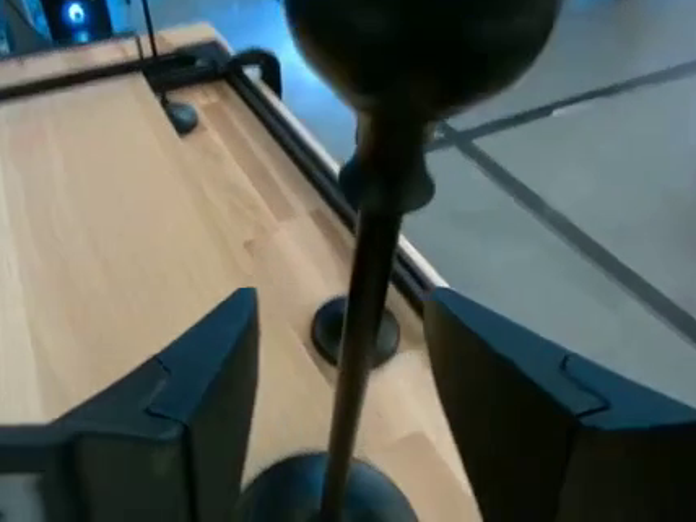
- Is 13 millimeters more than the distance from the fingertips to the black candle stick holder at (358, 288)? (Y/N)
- N
